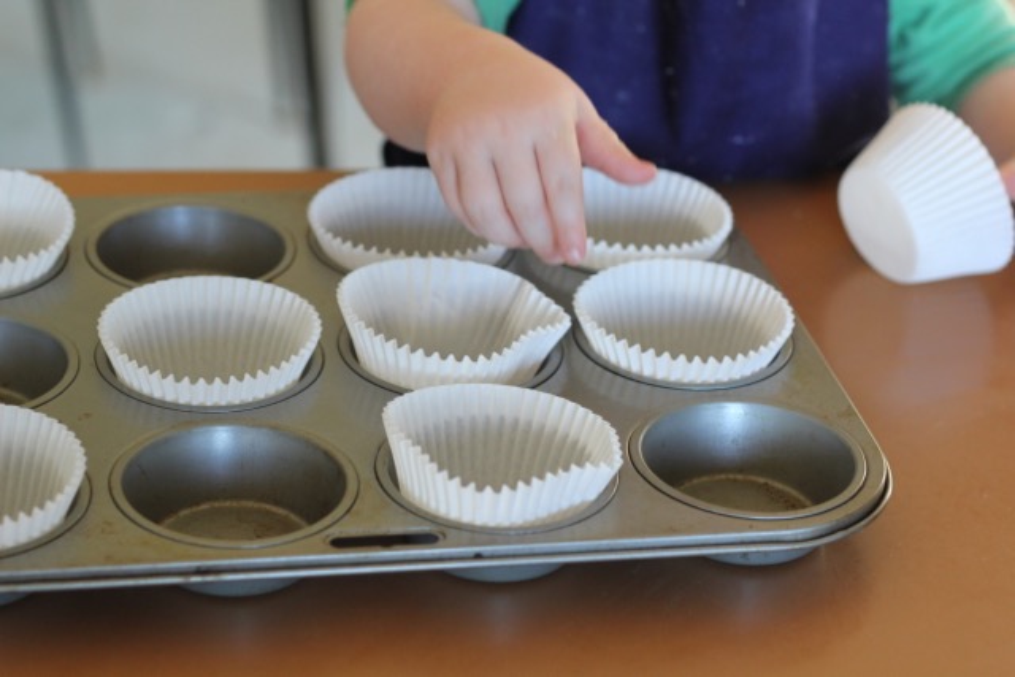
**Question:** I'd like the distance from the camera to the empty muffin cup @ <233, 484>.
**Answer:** 0.622 meters

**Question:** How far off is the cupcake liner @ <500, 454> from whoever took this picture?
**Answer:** 0.638 meters

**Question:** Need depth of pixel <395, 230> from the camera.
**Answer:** 0.762 meters

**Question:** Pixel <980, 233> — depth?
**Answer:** 0.731 meters

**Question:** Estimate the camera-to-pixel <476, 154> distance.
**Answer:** 0.666 meters

